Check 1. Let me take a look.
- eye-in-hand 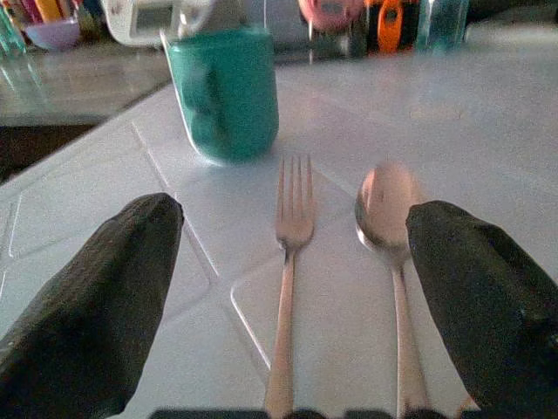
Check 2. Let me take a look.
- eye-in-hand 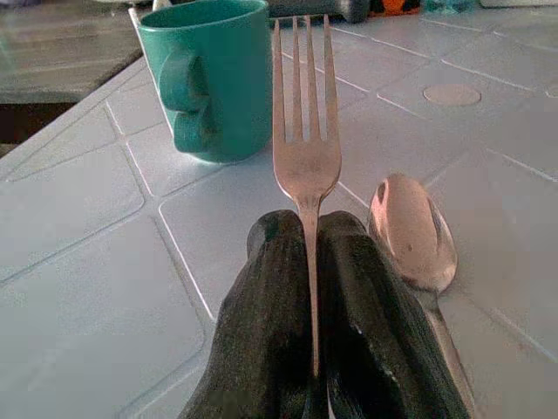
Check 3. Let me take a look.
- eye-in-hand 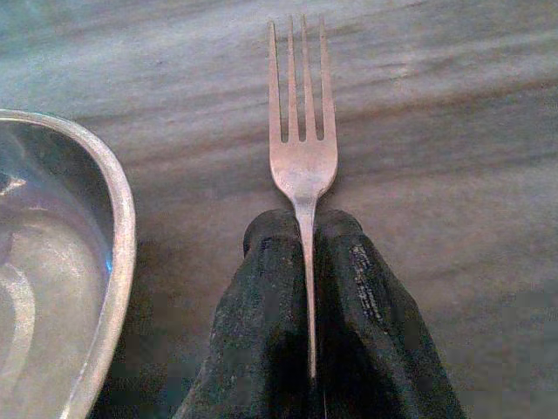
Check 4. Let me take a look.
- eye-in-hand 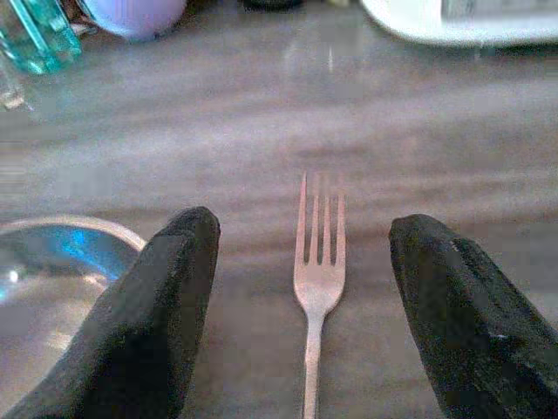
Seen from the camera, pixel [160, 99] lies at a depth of 29.7 centimetres.
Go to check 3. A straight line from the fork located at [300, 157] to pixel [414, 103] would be 5.1 centimetres long.
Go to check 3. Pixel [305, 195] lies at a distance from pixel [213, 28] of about 13.6 centimetres.
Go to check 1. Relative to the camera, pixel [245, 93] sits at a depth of 24.5 centimetres.
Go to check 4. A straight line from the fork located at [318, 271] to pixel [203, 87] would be 20.9 centimetres long.
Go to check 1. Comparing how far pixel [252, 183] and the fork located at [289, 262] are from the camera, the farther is pixel [252, 183].
